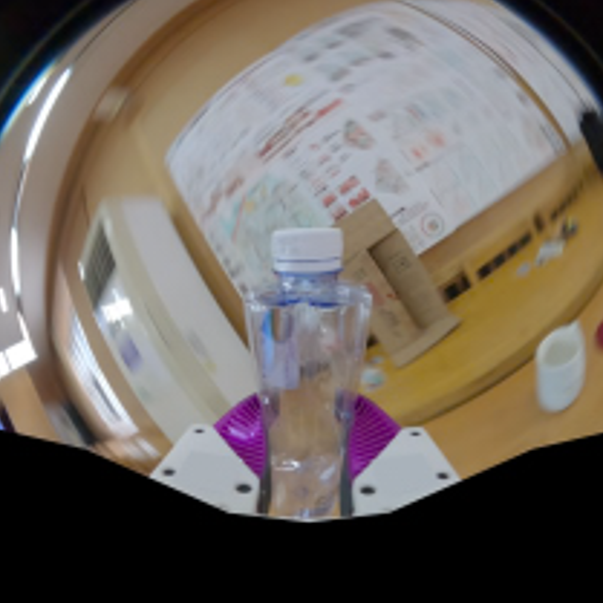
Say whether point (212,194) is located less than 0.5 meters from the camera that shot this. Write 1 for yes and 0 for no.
0

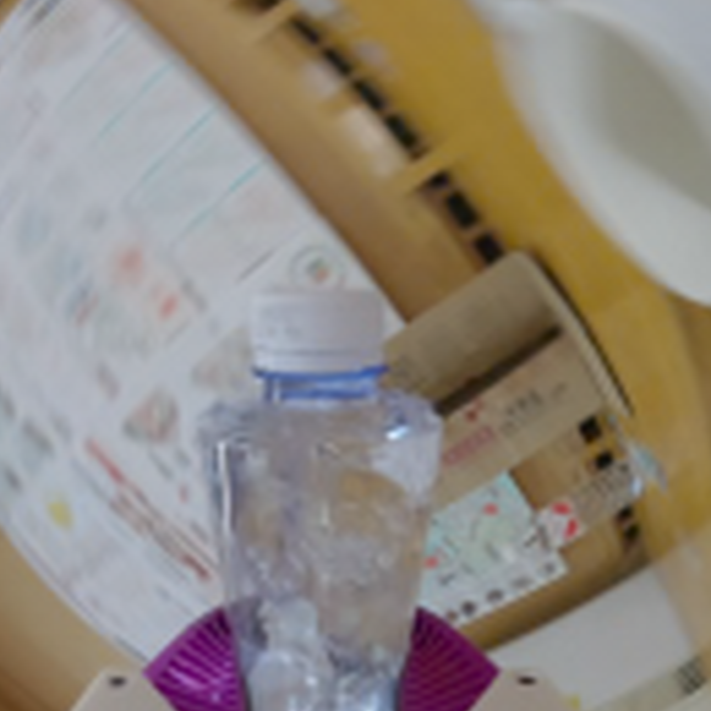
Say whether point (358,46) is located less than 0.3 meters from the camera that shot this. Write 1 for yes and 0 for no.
0

